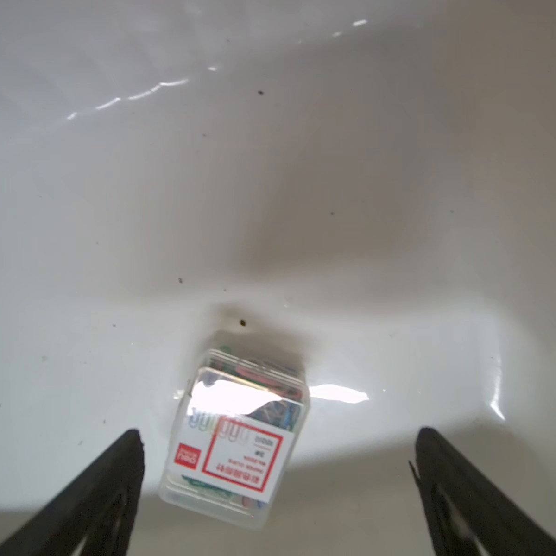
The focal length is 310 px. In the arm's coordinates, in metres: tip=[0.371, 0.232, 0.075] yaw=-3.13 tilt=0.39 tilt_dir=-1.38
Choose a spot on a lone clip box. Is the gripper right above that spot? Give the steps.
Lone clip box: pixel (238, 432)
Going straight down, the gripper lands at: (282, 390)
Error right in the picture ≈ -0.018 m
Error up in the picture ≈ -0.019 m
Picture right, in the arm's axes = (cos(yaw), sin(yaw)) = (cos(-3.13), sin(-3.13)) = (-1.000, -0.012)
Picture up, in the arm's axes = (-sin(yaw), cos(yaw)) = (0.012, -1.000)
Move = error right × picture right + error up × picture up = -0.018 × (-1.000, -0.012) + (-0.019) × (0.012, -1.000) = (0.018, 0.019) m
Goal = tip + move = (0.371, 0.232) + (0.018, 0.019) = (0.389, 0.251) m
Distance to move = √(0.018² + 0.019²) = 0.026 m
Lined up (within 0.02 m)? 0.026 ≥ 0.02, so no
